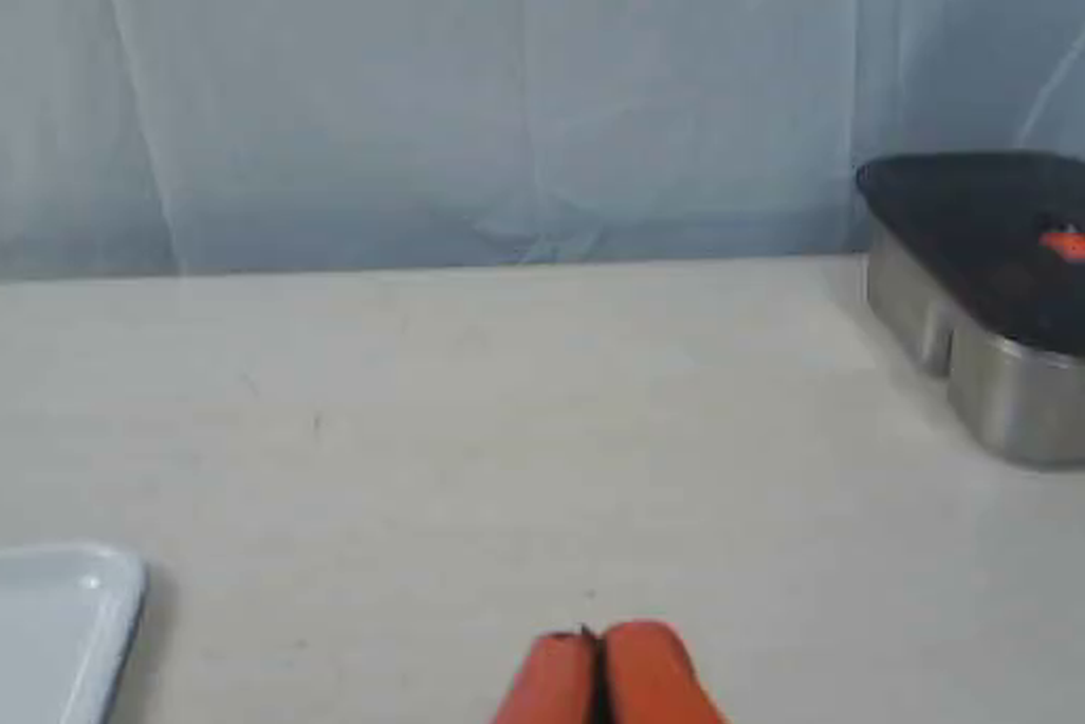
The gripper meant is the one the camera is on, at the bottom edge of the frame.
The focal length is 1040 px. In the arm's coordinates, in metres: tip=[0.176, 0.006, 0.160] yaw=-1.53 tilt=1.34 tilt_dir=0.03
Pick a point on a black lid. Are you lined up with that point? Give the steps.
Black lid: at (1064, 303)
Going straight down, the gripper lands: below the picture
Error right in the picture ~ 0.221 m
Error up in the picture ~ 0.349 m
Picture right, in the arm's axes = (cos(yaw), sin(yaw)) = (cos(-1.53), sin(-1.53)) = (0.041, -0.999)
Picture up, in the arm's axes = (-sin(yaw), cos(yaw)) = (0.999, 0.041)
Move = error right * picture right + error up * picture up = 0.221 * (0.041, -0.999) + 0.349 * (0.999, 0.041) = (0.358, -0.206) m
Target = tip + move = (0.176, 0.006) + (0.358, -0.206) = (0.534, -0.200) m
Distance to move = sqrt(0.358**2 + (-0.206)**2) = 0.413 m
Lined up (within 0.02 m)? 0.413 >= 0.02, so no
